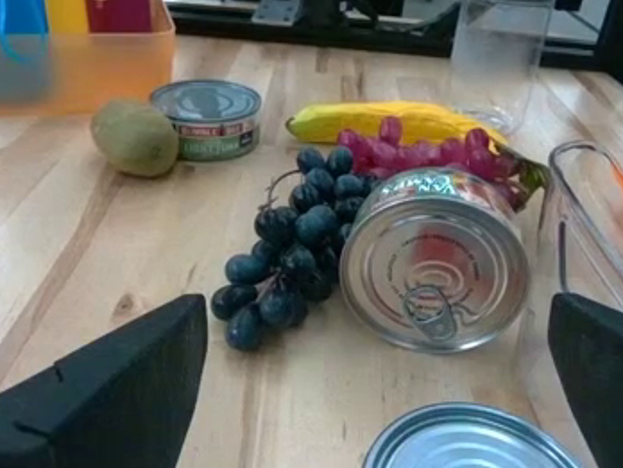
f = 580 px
Give the depth of the surface at (38, 384) relative to the camera. Report lengths in m. Digits only. 0.071
Is the surface at (536, 438) further back in the scene than the surface at (339, 307)? No
Is the surface at (45, 269) less than 0.1 m from the camera? No
How far into the scene is the surface at (349, 13), counting from the camera (m)? Digits only. 0.729
need distance the surface at (0, 357) to the surface at (38, 384)
Report lengths in m. Digits only. 0.227
Compute the depth of the surface at (0, 357) in camera coordinates. Report lengths in m. Digits only. 0.267
Give the depth of the surface at (22, 316) relative to the camera. Report lengths in m. Digits only. 0.289
What distance separates the surface at (536, 438) from the surface at (45, 269) (m)? Digits only. 0.258
